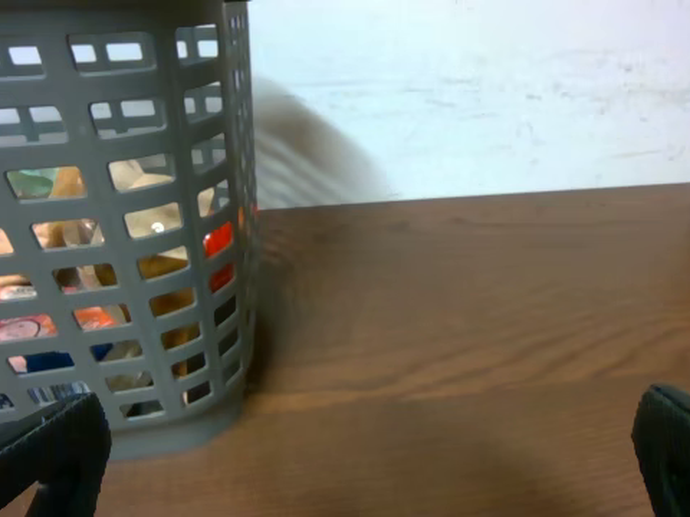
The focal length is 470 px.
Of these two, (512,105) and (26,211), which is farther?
(512,105)

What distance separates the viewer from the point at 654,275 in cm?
43.6

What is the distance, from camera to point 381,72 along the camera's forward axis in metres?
0.549

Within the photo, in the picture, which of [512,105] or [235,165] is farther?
[512,105]

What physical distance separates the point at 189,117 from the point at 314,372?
215mm

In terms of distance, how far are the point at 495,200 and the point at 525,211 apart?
0.161ft

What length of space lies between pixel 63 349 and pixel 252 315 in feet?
0.386

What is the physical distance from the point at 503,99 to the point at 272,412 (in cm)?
46.3

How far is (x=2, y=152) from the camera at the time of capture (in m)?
0.177

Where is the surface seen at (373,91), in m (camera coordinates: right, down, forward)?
(0.035, -0.202, 0.559)

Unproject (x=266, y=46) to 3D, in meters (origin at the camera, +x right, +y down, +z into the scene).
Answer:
(-0.087, -0.239, 0.531)

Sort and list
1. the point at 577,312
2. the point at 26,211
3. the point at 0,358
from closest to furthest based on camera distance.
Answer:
the point at 26,211
the point at 0,358
the point at 577,312

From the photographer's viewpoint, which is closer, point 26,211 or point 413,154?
point 26,211

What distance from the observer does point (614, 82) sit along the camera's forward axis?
561 mm

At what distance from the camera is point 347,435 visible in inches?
11.85

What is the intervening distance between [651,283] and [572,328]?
0.120 meters

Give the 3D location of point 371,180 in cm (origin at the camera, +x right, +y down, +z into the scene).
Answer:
(3.6, -10.4, 61.6)

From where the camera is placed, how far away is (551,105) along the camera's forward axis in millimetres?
574

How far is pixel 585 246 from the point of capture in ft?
1.624

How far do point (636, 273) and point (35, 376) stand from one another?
0.487m

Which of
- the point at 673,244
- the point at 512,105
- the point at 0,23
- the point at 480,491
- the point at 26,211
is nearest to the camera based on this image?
the point at 0,23

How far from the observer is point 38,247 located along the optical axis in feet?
0.653

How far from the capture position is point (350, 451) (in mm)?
290
